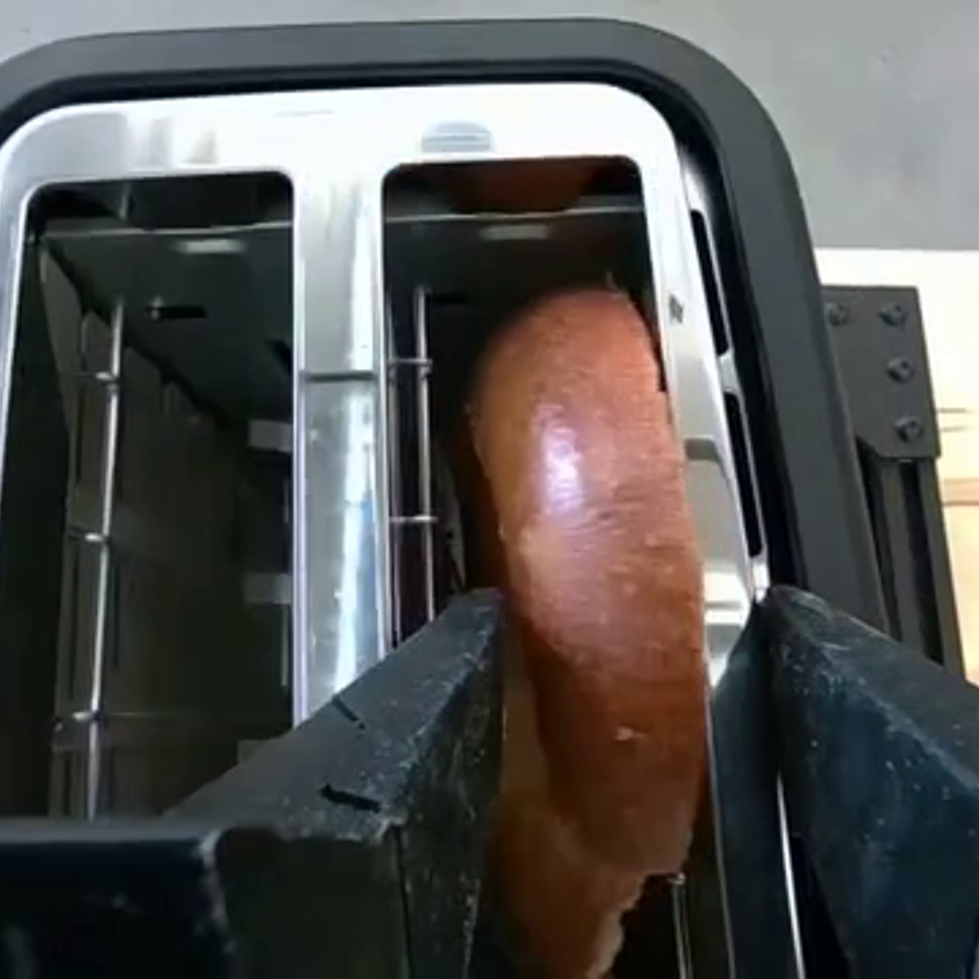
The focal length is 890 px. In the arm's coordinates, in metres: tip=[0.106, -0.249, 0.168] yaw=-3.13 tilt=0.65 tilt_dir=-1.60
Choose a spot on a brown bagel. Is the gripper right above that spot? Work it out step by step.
Brown bagel: pixel (588, 640)
Going straight down, the gripper lands at: (656, 638)
Gap right in the picture ≈ -0.008 m
Gap up in the picture ≈ -0.001 m
Picture right, in the arm's axes = (cos(yaw), sin(yaw)) = (cos(-3.13), sin(-3.13)) = (-1.000, -0.012)
Picture up, in the arm's axes = (-sin(yaw), cos(yaw)) = (0.012, -1.000)
Move = gap right × picture right + gap up × picture up = -0.008 × (-1.000, -0.012) + (-0.001) × (0.012, -1.000) = (0.008, 0.001) m
Target = tip + move = (0.106, -0.249) + (0.008, 0.001) = (0.114, -0.248) m
Distance to move = √(0.008² + 0.001²) = 0.008 m
Lined up (within 0.02 m)? 0.008 < 0.02, so yes
